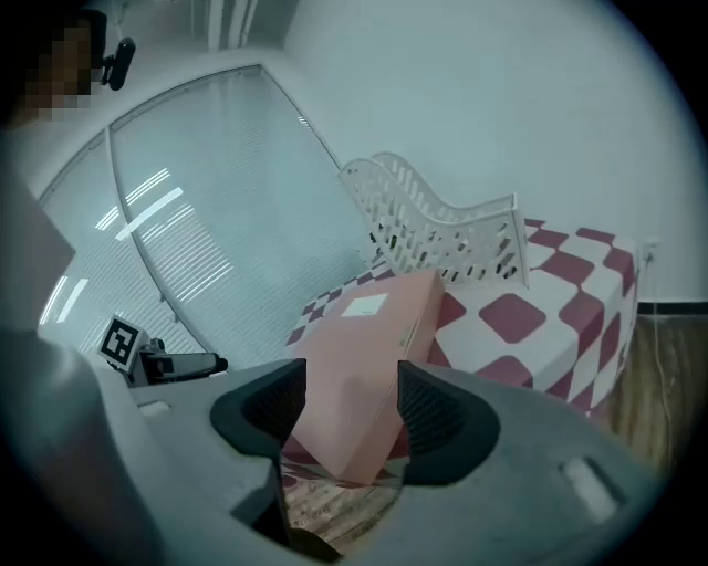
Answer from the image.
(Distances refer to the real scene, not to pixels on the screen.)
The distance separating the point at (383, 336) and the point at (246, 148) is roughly 99.0 centimetres.
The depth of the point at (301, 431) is 14.0 centimetres.
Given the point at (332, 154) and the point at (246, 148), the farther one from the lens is the point at (332, 154).
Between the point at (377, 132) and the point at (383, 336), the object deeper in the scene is the point at (377, 132).
